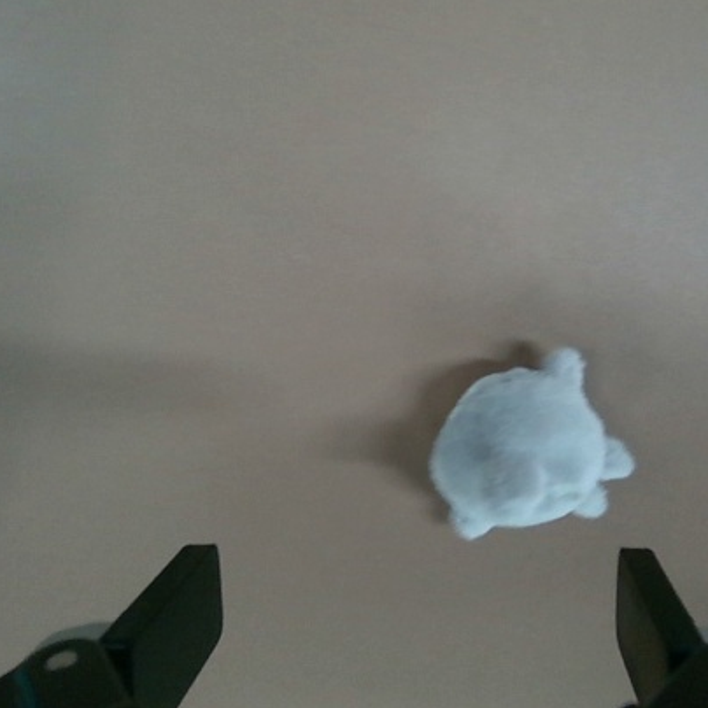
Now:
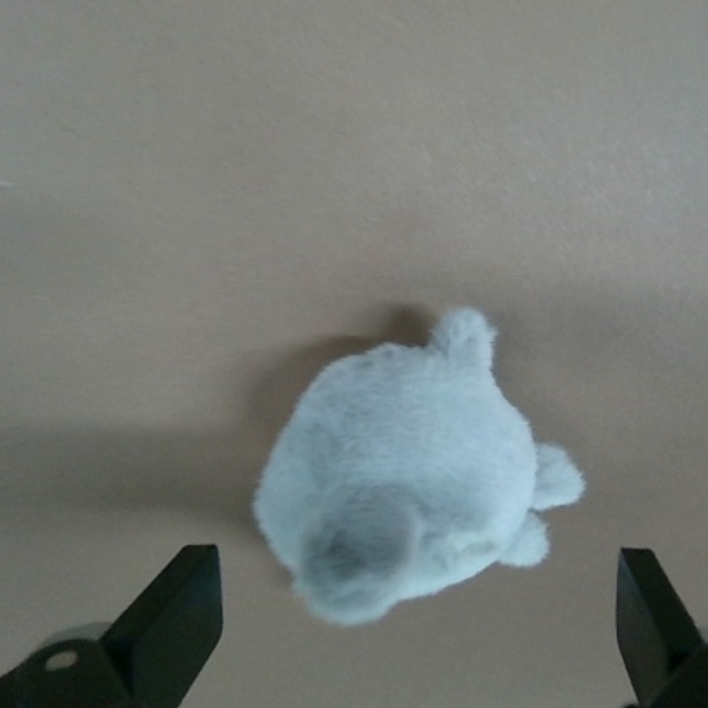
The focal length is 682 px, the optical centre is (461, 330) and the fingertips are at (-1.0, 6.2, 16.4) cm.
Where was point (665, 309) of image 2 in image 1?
[694, 351]
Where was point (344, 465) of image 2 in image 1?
[500, 439]
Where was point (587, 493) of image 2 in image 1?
[635, 472]
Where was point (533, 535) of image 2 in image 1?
[598, 497]
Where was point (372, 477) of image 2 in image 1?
[517, 447]
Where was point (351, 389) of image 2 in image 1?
[500, 394]
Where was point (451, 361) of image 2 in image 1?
[559, 381]
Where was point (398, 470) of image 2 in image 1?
[533, 444]
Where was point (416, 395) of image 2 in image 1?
[540, 401]
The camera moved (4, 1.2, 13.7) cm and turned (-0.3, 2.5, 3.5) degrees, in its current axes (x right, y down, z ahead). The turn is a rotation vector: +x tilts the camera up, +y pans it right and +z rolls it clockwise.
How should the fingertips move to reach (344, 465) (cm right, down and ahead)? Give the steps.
Same point in image 1: (500, 439)
Lens distortion: small
Without the rotation = (500, 439) rotated by (0.3, -2.5, -3.5) degrees = (477, 433)
Shift in x = 477 − 344 = 133 px
Pixels from centre = 477 − 461 = 16 px
Depth = (focal length × move right − pixels from centre × move ahead) ÷ shift = (682 × 4 − 16 × 13.7) ÷ 133 = (2728 − 219.2) ÷ 133 = 2508.8 ÷ 133 = 18.9 cm
Right of the camera = (x − centre x) × depth ÷ focal length = (344 − 461) × 18.9 ÷ 682 = -3.2 cm
Down from the camera = (y − centre y) × depth ÷ focal length = (465 − 330) × 18.9 ÷ 682 = 3.7 cm
Offset = (right, down, depth) − fingertips = (-3.2, 3.7, 18.9) − (-1.0, 6.2, 16.4) = (-2.2, -2.5, 2.5) cm
Is that point where the fingertips would close? no
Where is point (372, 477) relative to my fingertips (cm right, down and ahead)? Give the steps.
Same point in image 1: (517, 447)
Lens distortion: small
Without the rotation = (517, 447) rotated by (0.3, -2.5, -3.5) degrees = (494, 440)
Shift in x = 494 − 372 = 122 px
Pixels from centre = 494 − 461 = 33 px
Depth = (focal length × move right − pixels from centre × move ahead) ÷ shift = (682 × 4 − 33 × 13.7) ÷ 122 = (2728 − 452.1) ÷ 122 = 2275.9 ÷ 122 = 18.7 cm
Right of the camera = (x − centre x) × depth ÷ focal length = (372 − 461) × 18.7 ÷ 682 = -2.4 cm
Down from the camera = (y − centre y) × depth ÷ focal length = (477 − 330) × 18.7 ÷ 682 = 4.0 cm
Offset = (right, down, depth) − fingertips = (-2.4, 4.0, 18.7) − (-1.0, 6.2, 16.4) = (-1.4, -2.2, 2.3) cm
Is that point where the fingertips would close? no
